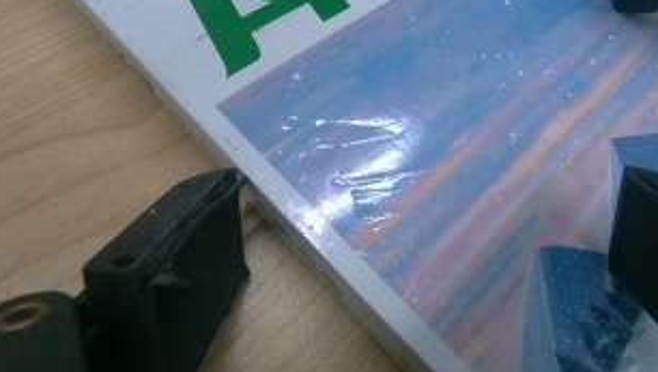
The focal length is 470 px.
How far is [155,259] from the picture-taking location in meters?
0.07

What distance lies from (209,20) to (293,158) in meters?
0.04

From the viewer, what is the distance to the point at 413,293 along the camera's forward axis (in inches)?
3.54

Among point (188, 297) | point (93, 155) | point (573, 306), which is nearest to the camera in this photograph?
point (188, 297)

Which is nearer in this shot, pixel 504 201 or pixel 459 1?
pixel 504 201

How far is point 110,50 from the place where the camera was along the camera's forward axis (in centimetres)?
12.6

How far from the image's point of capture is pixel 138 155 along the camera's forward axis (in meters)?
0.11

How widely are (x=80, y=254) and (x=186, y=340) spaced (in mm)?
45

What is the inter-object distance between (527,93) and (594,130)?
19mm

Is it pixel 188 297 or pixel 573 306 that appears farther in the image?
pixel 573 306

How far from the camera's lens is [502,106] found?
0.364ft

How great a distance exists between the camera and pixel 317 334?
100 millimetres

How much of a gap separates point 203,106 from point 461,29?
69mm

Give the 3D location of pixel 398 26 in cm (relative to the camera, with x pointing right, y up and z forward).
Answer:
(1.8, 4.1, 11.8)

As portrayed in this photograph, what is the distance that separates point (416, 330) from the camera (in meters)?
0.09

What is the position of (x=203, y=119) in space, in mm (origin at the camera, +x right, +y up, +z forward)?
(-26, 14, 101)

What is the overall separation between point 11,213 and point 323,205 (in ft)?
0.22

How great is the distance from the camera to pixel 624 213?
8.1cm

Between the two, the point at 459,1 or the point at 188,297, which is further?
the point at 459,1

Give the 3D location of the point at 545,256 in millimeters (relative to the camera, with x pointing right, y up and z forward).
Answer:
(46, -15, 96)

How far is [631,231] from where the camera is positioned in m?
0.08

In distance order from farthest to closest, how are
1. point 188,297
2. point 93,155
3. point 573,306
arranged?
point 93,155, point 573,306, point 188,297

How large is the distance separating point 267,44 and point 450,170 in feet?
0.17
